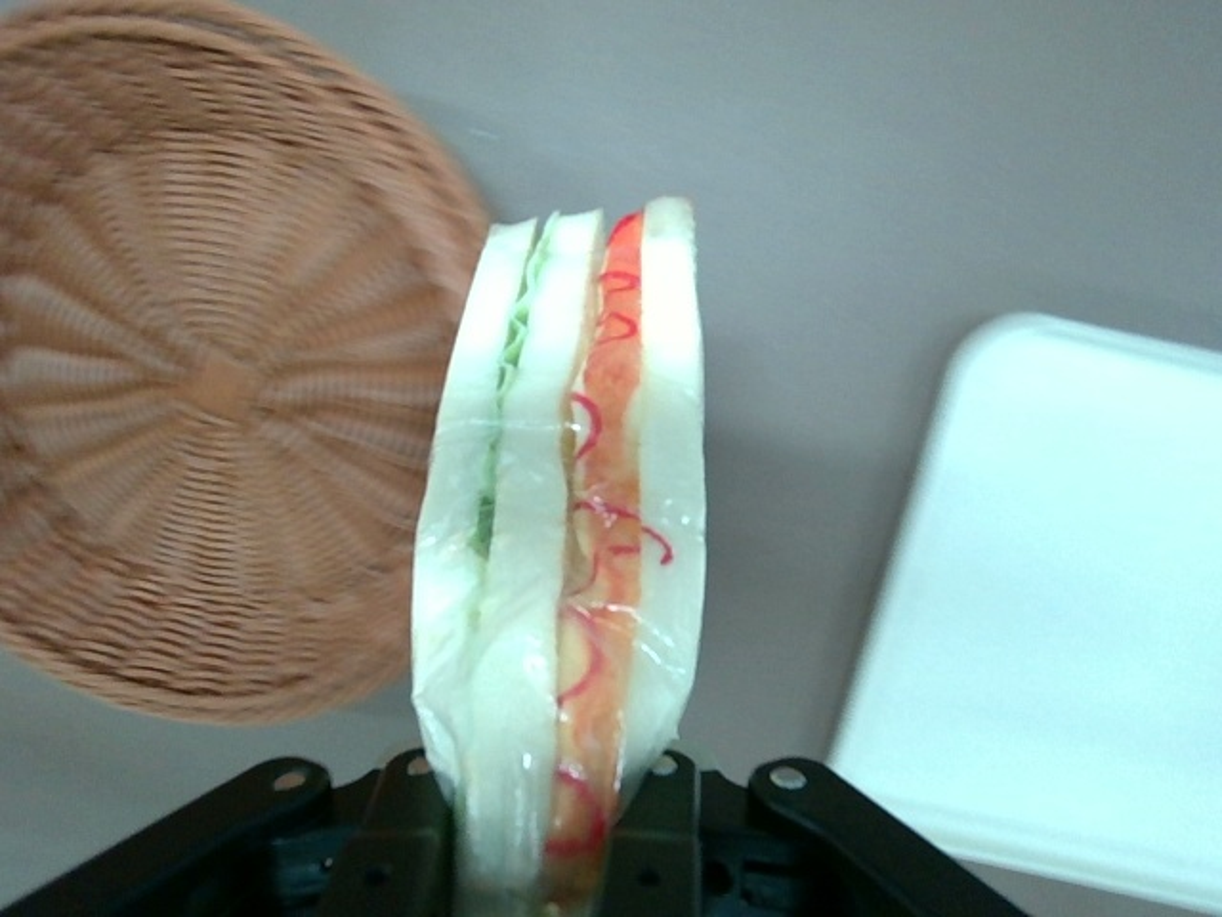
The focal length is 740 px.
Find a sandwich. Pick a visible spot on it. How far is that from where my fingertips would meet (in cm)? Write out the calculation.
Where the fingertips would meet: at (561, 705), depth ~ 16.3 cm
Sandwich: at (558, 581), depth ~ 11.1 cm
Forward = object depth - fingertip depth = 11.1 - 16.3 = -5.2 cm
Right of the fingertips ~ 0.3 cm
Down from the fingertips ~ -3.5 cm
Total distance = sqrt(forward**2 + right**2 + down**2) = sqrt((-5.2)**2 + 0.3**2 + (-3.5)**2) = 6.3 cm
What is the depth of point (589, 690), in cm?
10.6
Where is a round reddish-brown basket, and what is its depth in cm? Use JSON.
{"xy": [239, 239], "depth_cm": 32.2}
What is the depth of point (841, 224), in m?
0.321
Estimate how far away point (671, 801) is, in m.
0.106
